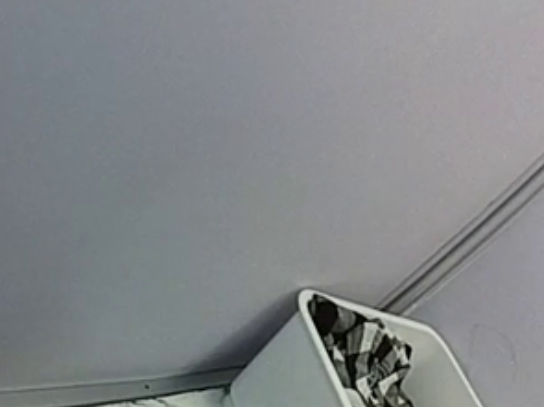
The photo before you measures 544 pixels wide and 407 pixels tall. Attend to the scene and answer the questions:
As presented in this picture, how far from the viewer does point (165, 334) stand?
59.1 cm

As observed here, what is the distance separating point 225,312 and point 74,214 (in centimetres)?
27.9

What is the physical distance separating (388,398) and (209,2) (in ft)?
2.02

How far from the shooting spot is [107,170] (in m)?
0.37

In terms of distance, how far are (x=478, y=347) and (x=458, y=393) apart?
0.08 meters

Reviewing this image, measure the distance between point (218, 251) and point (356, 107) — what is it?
167mm

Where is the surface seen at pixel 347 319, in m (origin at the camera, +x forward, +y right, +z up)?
(0.698, 0.087, -0.131)

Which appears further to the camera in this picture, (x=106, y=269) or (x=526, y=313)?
(x=526, y=313)

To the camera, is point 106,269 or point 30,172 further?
point 106,269

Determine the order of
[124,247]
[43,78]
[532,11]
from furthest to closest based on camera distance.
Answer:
[532,11]
[124,247]
[43,78]

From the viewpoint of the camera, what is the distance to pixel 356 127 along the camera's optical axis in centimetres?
48.9

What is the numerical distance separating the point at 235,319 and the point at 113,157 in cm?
33.6

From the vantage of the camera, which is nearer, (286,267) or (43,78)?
(43,78)

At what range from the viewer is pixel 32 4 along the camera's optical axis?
0.26 meters

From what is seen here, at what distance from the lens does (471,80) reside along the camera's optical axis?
1.740ft

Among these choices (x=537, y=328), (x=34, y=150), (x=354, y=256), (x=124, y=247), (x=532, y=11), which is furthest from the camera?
(x=537, y=328)

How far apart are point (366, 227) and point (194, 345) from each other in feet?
0.73

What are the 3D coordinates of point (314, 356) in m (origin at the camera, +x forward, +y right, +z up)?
(0.608, 0.044, -0.152)

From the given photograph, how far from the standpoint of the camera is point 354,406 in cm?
64.2

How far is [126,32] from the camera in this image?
297mm

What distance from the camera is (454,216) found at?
797 millimetres

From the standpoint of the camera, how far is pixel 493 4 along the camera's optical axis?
457mm

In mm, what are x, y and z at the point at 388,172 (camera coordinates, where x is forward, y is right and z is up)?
(581, 110, 29)
